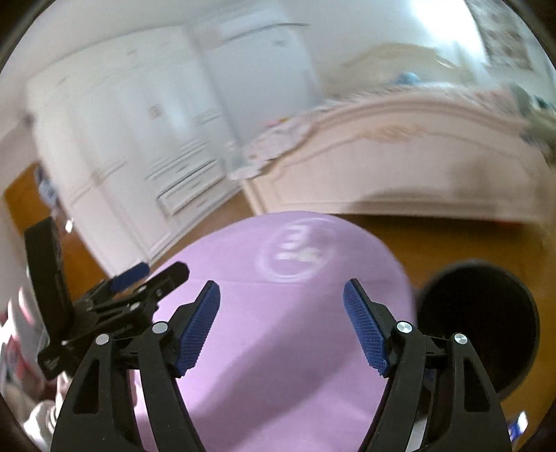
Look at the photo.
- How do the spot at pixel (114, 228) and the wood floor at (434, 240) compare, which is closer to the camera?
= wood floor at (434, 240)
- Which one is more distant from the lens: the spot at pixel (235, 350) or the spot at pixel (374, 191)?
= spot at pixel (374, 191)
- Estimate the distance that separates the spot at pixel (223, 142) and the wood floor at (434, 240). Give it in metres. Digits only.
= 2.50
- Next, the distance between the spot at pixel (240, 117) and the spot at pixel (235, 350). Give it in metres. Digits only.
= 2.88
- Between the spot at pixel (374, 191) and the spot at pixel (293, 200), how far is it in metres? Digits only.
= 0.52
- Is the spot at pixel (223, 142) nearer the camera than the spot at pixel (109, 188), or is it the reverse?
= spot at pixel (109, 188)
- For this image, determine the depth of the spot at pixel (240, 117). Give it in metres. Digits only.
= 2.54
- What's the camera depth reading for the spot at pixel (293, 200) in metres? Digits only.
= 1.32
